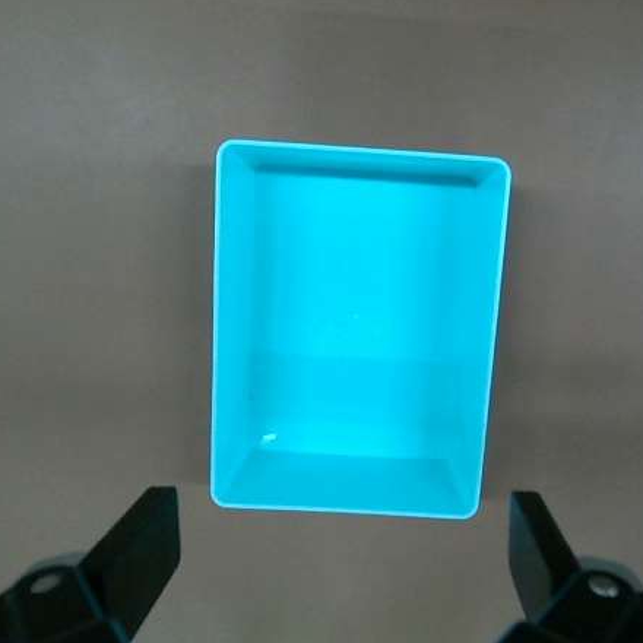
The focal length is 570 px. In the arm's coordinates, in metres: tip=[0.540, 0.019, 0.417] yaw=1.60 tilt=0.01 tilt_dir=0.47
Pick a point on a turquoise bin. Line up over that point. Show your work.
Turquoise bin: at (358, 257)
Spot straight below the gripper: (369, 306)
Offset right in the image ~ -0.011 m
Offset up in the image ~ 0.048 m
Image right, in the arm's axes = (cos(yaw), sin(yaw)) = (cos(1.60), sin(1.60)) = (-0.029, 1.000)
Image up, in the arm's axes = (-sin(yaw), cos(yaw)) = (-1.000, -0.029)
Move = offset right * image right + offset up * image up = -0.011 * (-0.029, 1.000) + 0.048 * (-1.000, -0.029) = (-0.048, -0.012) m
Goal = tip + move = (0.540, 0.019) + (-0.048, -0.012) = (0.492, 0.007) m
Length of the move = sqrt((-0.048)**2 + (-0.012)**2) = 0.049 m
Already lined up (within 0.02 m)? 0.049 >= 0.02, so no
